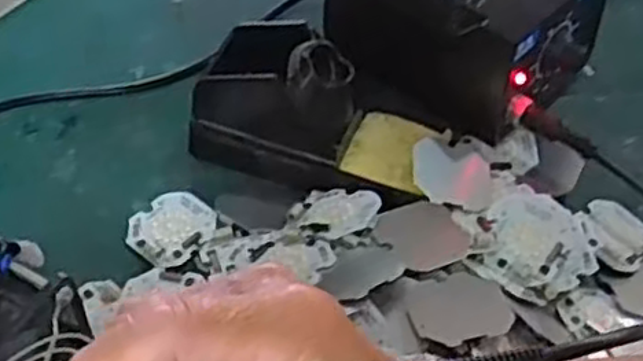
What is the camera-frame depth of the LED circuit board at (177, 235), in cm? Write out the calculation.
Edges: (139, 256), (201, 199)
Actual span parallel to the image plane ≈ 4.7 cm
Span in the image = √((201 - 139)² + (256 - 199)²) = 84 px
Focal length ≈ 870 px
Depth = focal length × actual span / span in the image = 870 × 4.7 / 84 = 48.7 cm
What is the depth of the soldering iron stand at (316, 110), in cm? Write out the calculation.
Edges: (209, 64), (434, 132)
Actual span parallel to the image plane ≈ 13.8 cm
Span in the image = √((434 - 209)² + (132 - 64)²) = 235 px
Depth = focal length × actual span / span in the image = 870 × 13.8 / 235 = 51.1 cm
